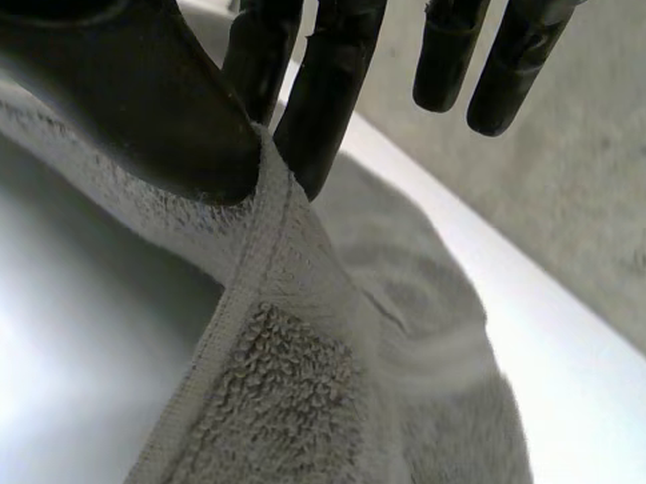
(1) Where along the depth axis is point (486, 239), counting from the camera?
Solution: Looking through the camera, point (486, 239) is about 0.64 metres away.
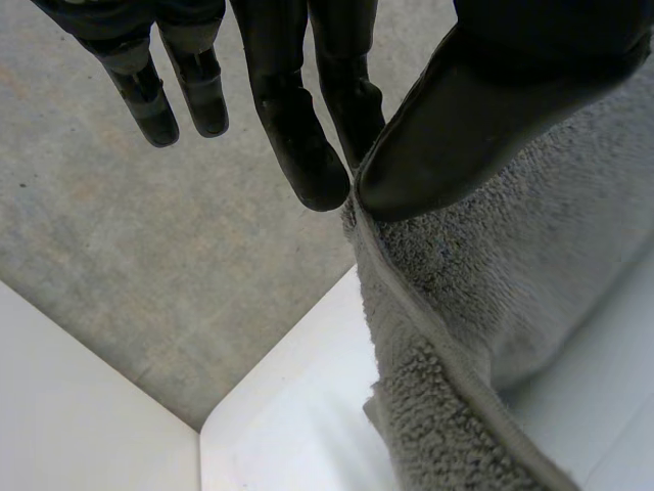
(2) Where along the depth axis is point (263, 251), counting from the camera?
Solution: Looking through the camera, point (263, 251) is about 0.72 metres away.
